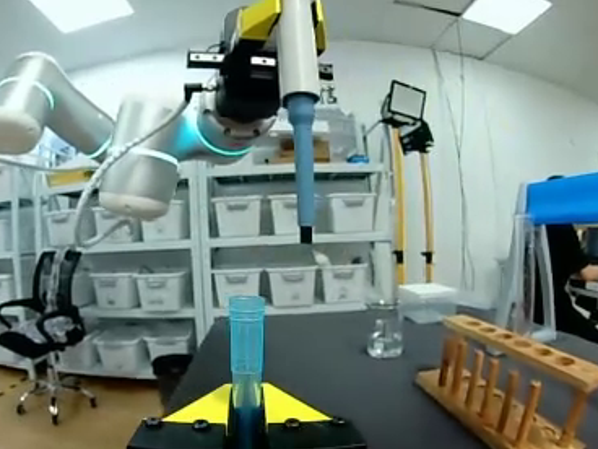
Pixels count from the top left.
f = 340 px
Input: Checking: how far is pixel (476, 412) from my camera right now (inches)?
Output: 10.7 inches
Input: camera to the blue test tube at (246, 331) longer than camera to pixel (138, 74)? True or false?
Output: False
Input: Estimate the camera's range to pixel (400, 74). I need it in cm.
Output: 267.8 centimetres
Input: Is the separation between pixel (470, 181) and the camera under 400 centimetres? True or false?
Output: True
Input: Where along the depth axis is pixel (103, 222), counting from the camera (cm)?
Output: 189.8 centimetres
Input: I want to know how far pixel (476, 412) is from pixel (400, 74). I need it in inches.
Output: 114.6 inches
